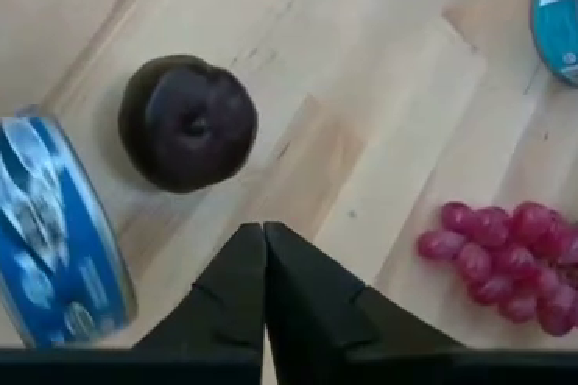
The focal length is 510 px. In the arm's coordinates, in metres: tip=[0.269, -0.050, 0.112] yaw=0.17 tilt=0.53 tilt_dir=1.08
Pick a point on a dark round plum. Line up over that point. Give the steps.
Dark round plum: at (186, 120)
Where the gripper would land: (147, 210)
Offset right in the picture ≈ 0.005 m
Offset up in the picture ≈ 0.036 m
Picture right, in the arm's axes = (cos(yaw), sin(yaw)) = (cos(0.17), sin(0.17)) = (0.986, 0.169)
Picture up, in the arm's axes = (-sin(yaw), cos(yaw)) = (-0.169, 0.986)
Move = offset right · picture right + offset up · picture up = 0.005 · (0.986, 0.169) + 0.036 · (-0.169, 0.986) = (-0.001, 0.036) m
Goal = tip + move = (0.269, -0.050) + (-0.001, 0.036) = (0.268, -0.014) m
Length of the move = √((-0.001)² + 0.036²) = 0.036 m
Already lined up (within 0.02 m)? 0.036 ≥ 0.02, so no
